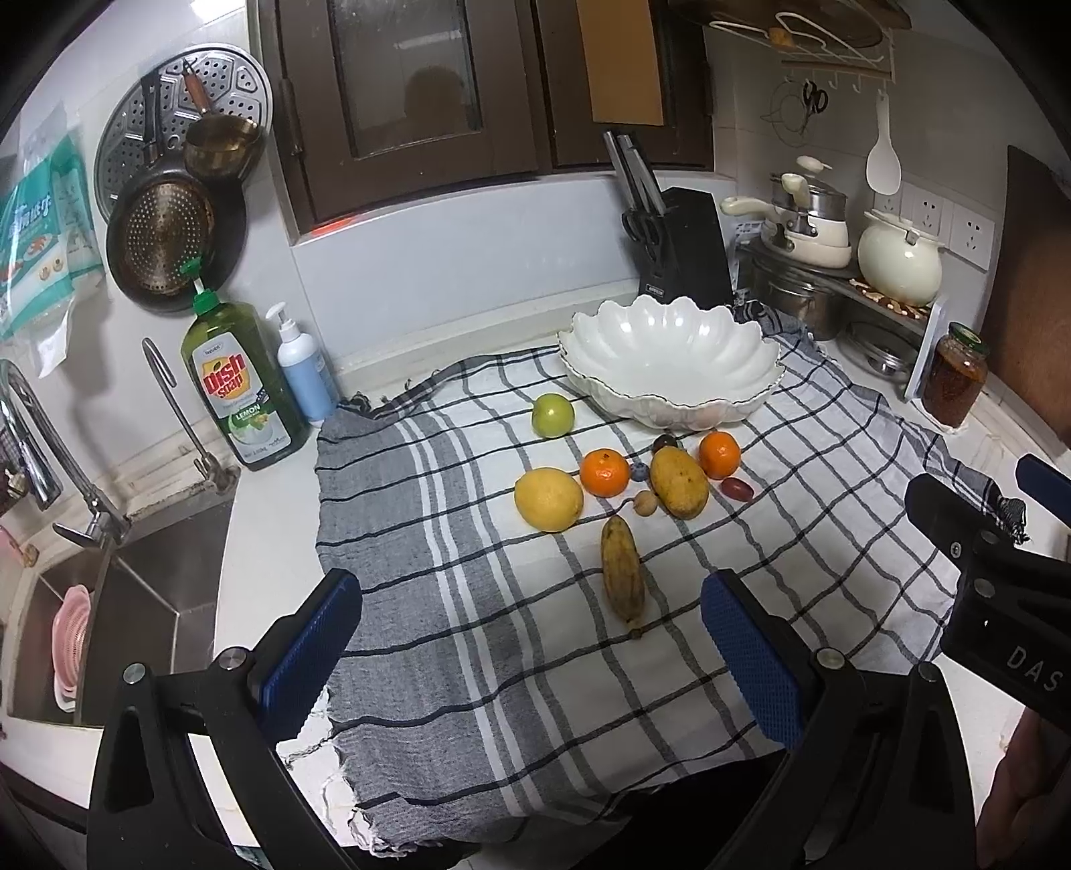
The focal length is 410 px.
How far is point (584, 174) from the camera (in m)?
0.549
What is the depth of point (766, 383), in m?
0.429
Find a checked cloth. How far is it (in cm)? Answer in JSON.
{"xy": [509, 636], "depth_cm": 29.5}
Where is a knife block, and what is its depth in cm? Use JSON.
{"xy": [683, 248], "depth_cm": 52.2}
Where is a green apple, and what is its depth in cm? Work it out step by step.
Pixel: (553, 415)
Edges: (553, 393), (553, 438)
Size in pixels = 438 - 393 = 45 px
Actual size: about 4.9 cm
Distance = focal length * actual size / size in pixels = 410 * 4.9 / 45 = 44.6 cm
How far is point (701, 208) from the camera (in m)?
0.493
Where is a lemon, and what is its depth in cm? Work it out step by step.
Pixel: (547, 499)
Edges: (514, 500), (584, 500)
Size in pixels = 584 - 514 = 70 px
Actual size: about 5.9 cm
Distance = focal length * actual size / size in pixels = 410 * 5.9 / 70 = 34.6 cm
